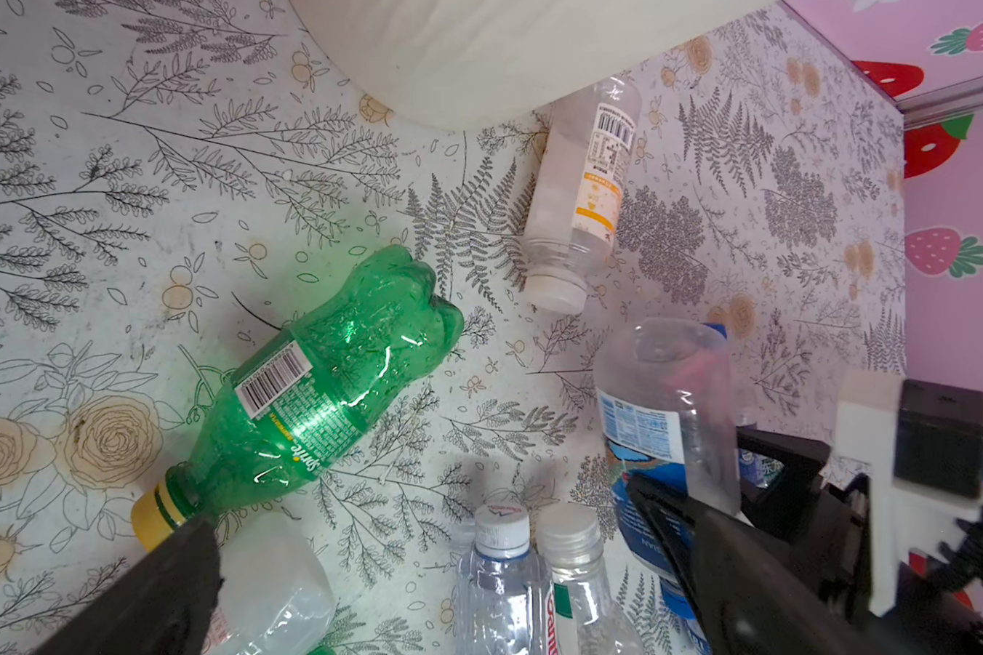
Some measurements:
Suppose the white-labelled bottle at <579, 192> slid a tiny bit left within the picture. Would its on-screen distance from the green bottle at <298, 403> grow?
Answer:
no
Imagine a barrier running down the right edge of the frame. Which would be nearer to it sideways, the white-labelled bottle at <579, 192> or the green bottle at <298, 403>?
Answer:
the white-labelled bottle
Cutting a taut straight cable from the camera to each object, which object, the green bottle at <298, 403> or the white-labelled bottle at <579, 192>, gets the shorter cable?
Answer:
the green bottle
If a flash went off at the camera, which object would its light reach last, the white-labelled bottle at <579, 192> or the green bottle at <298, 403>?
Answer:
the white-labelled bottle
